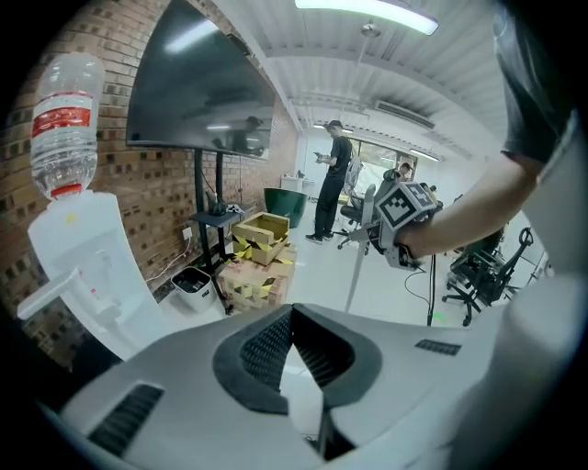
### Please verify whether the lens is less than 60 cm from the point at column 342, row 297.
No

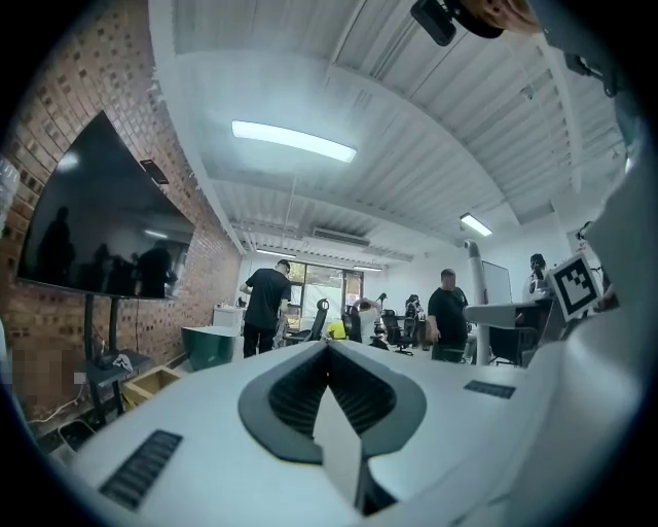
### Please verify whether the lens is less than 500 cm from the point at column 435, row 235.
Yes

